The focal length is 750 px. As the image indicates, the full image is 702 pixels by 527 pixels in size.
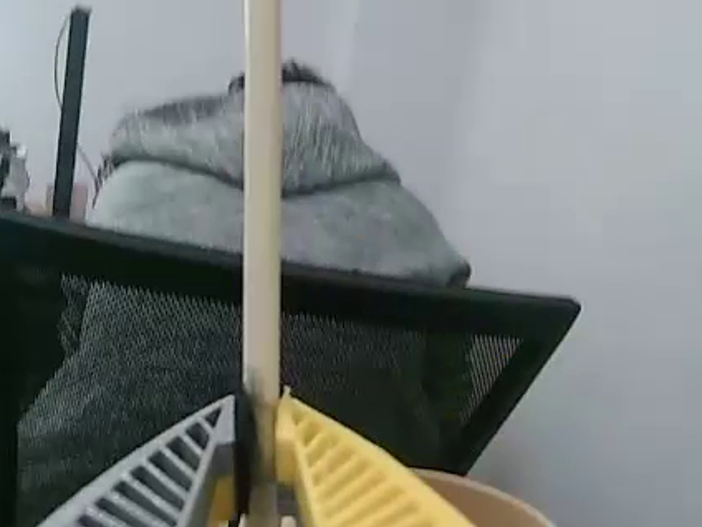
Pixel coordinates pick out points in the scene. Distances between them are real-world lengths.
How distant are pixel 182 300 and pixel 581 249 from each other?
3.033 ft

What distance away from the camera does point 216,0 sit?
2.139m

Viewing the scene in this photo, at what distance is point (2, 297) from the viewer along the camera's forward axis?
50.7cm

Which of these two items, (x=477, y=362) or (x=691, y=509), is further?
(x=691, y=509)

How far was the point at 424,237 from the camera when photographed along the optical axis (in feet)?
2.951

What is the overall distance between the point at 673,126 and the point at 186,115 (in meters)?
0.714

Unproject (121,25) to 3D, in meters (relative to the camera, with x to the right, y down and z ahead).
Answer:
(-0.645, -0.668, 2.094)

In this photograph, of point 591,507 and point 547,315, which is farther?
point 591,507

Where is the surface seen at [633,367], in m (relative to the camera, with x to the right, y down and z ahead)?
(0.418, 0.155, 1.157)

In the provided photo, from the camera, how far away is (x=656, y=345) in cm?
112.1

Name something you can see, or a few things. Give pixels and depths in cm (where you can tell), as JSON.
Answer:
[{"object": "office chair", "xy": [111, 337], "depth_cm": 53.1}, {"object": "held chopstick", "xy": [264, 140]}]

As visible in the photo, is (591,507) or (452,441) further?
(591,507)

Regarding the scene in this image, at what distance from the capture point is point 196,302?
0.517m

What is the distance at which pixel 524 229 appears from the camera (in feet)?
4.720

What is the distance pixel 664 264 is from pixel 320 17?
1415mm

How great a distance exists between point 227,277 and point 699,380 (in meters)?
0.785

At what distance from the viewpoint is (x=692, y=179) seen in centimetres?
110.5

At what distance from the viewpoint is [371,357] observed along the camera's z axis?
0.589 meters
